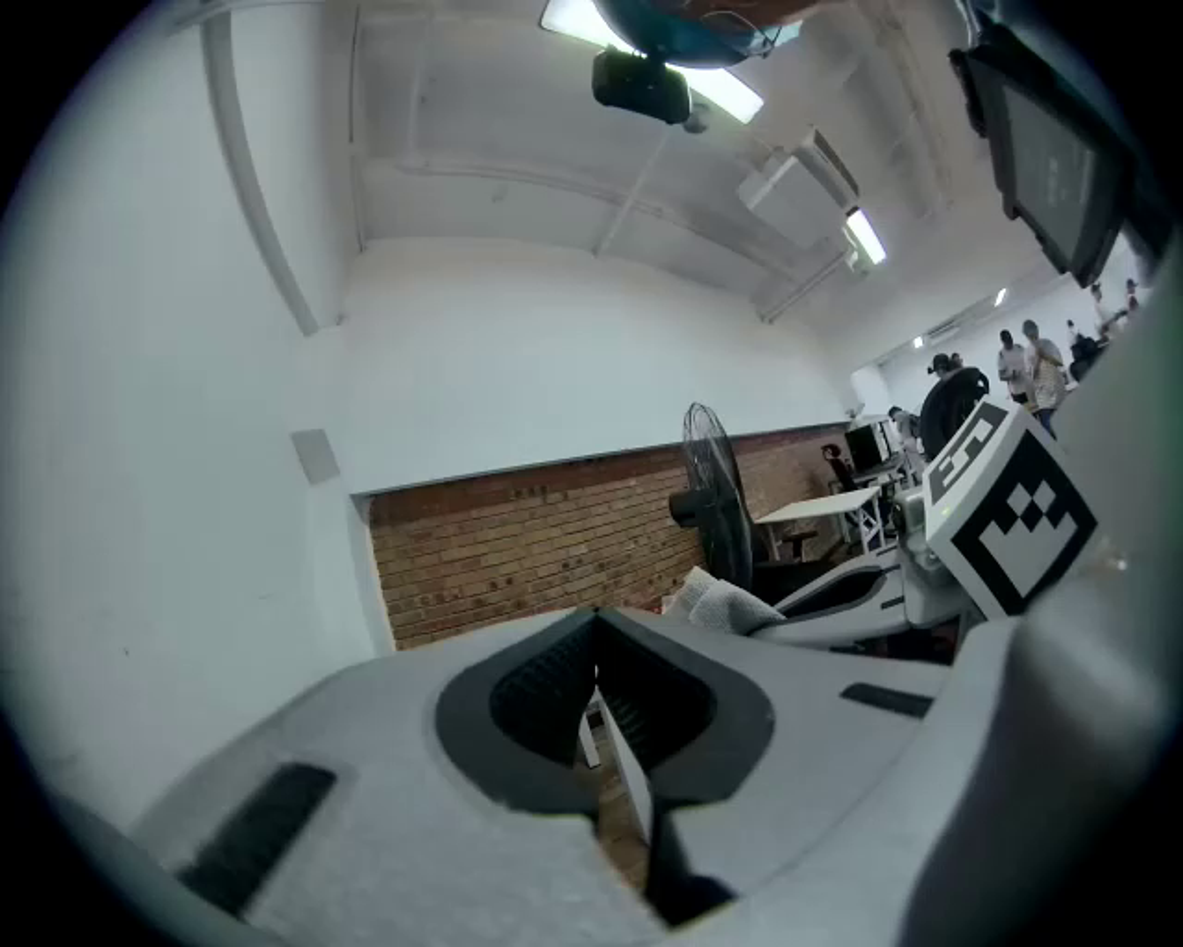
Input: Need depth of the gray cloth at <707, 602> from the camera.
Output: Roughly 15.2cm.
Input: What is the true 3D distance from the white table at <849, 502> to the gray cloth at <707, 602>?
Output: Roughly 210.8cm.
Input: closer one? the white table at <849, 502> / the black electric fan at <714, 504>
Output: The black electric fan.
